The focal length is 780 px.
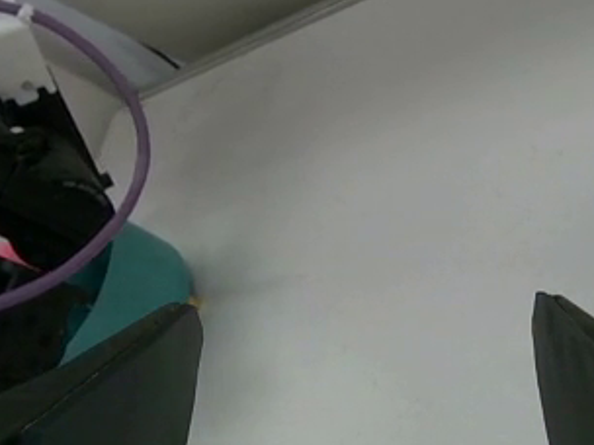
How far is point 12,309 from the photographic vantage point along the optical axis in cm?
41.3

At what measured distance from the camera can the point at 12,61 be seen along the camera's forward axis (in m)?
0.473

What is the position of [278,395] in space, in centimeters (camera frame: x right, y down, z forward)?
(-1.2, 12.3, 55.7)

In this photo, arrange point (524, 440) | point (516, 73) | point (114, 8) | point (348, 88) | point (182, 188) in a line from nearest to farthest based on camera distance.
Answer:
point (524, 440), point (516, 73), point (348, 88), point (182, 188), point (114, 8)

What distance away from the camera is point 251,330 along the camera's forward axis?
1.999 ft

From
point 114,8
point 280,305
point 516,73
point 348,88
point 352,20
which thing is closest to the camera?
point 516,73

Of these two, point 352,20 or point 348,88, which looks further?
point 352,20

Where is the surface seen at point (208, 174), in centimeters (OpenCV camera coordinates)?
(-8.4, -4.6, 76.0)

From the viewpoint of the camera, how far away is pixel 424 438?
1.480 feet

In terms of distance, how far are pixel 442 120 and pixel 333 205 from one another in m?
0.110

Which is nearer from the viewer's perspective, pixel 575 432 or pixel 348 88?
pixel 575 432

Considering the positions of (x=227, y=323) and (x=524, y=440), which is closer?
(x=524, y=440)

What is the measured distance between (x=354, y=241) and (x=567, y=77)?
0.191m

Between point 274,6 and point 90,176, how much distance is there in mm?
471

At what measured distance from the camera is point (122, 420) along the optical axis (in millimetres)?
111

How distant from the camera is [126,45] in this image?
1.020m

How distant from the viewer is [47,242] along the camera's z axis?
438 mm

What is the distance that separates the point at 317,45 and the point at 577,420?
2.118ft

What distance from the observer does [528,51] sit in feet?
1.735

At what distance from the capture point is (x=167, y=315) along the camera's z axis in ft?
0.453

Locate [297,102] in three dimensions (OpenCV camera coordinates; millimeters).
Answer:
(2, -109, 704)

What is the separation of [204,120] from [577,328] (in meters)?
0.723

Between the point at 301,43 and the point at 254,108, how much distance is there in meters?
0.077
